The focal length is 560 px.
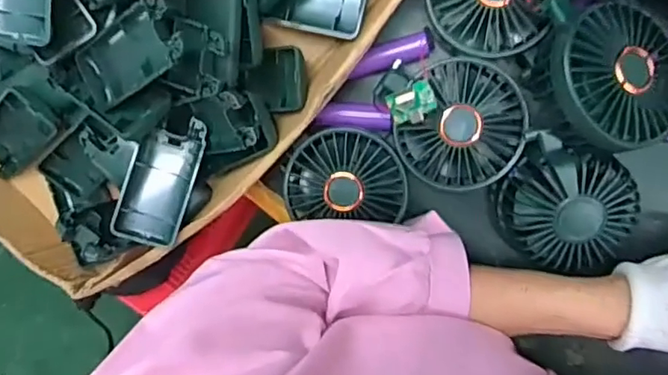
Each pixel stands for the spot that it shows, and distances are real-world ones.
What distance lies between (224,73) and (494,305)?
243 mm

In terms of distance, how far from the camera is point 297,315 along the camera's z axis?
30.6 centimetres

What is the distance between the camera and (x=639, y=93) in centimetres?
31.9

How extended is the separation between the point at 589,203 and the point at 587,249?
0.112 ft

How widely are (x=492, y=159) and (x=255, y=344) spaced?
218mm

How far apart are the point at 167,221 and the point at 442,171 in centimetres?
20.3

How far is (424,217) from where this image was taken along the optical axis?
15.77 inches

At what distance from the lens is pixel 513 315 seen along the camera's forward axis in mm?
373

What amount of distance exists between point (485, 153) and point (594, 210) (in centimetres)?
8.4

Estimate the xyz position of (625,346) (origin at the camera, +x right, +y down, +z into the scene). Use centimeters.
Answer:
(18.2, 9.9, 34.7)

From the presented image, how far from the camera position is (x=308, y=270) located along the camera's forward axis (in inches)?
14.66

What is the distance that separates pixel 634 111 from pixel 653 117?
0.48 inches

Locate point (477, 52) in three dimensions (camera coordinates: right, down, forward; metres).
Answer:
(0.095, -0.089, 0.368)

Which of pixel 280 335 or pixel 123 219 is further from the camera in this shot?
pixel 123 219

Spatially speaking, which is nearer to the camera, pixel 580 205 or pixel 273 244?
pixel 580 205

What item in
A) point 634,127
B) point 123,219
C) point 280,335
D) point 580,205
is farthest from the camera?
point 123,219

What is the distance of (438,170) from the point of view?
15.91 inches

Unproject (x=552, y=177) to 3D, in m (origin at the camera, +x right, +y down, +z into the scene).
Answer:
(0.139, -0.006, 0.355)

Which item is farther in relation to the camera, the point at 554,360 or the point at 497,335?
the point at 554,360

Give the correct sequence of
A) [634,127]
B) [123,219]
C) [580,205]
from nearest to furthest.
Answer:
[634,127] < [580,205] < [123,219]

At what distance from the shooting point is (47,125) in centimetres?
43.0

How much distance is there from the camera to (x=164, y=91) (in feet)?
1.251

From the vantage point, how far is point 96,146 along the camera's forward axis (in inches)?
16.16
